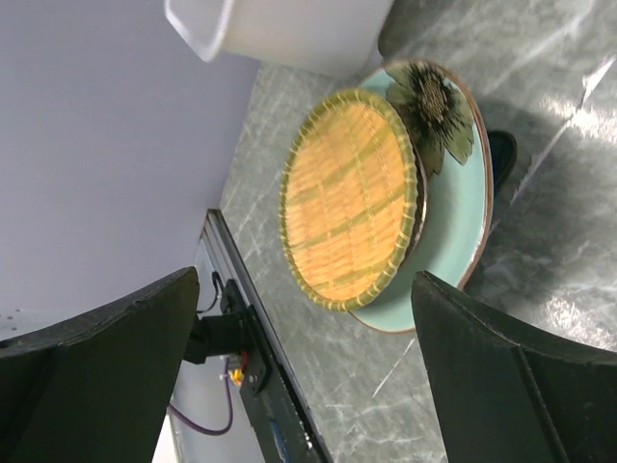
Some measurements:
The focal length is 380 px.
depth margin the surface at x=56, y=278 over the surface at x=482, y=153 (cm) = 54.0
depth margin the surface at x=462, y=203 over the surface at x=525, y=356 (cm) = 16.2
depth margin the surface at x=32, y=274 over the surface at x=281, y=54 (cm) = 39.6
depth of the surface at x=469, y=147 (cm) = 22.5
